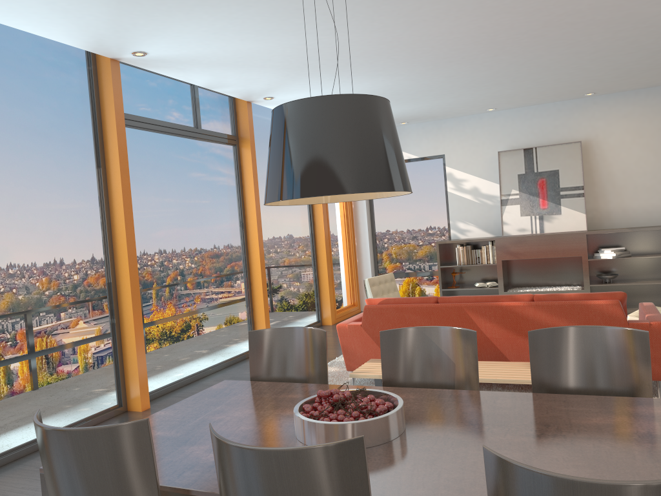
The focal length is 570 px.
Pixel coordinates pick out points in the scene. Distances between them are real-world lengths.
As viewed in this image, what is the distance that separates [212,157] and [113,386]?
2.82m

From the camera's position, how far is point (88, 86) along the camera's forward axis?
5.04 metres

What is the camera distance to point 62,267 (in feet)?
15.4

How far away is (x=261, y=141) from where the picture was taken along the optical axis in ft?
25.3

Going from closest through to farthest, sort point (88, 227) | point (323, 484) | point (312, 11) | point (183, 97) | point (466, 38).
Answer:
point (323, 484)
point (312, 11)
point (88, 227)
point (466, 38)
point (183, 97)

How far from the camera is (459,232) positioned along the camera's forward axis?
946 cm

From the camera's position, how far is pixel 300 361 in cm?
313

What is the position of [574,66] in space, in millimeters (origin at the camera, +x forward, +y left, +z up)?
(6671, -2840, 2052)

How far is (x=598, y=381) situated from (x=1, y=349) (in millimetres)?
3927

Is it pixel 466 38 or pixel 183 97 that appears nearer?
pixel 466 38

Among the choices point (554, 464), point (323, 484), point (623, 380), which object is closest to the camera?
point (323, 484)

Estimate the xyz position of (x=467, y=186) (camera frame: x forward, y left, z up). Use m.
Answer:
(9.37, -2.23, 0.92)

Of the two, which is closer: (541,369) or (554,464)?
(554,464)

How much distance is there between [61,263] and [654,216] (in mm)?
7806

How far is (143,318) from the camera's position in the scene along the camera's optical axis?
5480mm

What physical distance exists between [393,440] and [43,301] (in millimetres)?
3484

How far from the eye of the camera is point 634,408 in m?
2.19

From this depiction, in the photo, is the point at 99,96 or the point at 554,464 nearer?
the point at 554,464

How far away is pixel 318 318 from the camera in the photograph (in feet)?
29.3

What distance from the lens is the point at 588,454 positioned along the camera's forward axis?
5.95 ft

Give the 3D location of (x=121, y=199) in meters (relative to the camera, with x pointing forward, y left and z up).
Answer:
(5.08, 1.86, 0.38)

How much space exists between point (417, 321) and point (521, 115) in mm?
5410

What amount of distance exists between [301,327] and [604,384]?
1.51 m
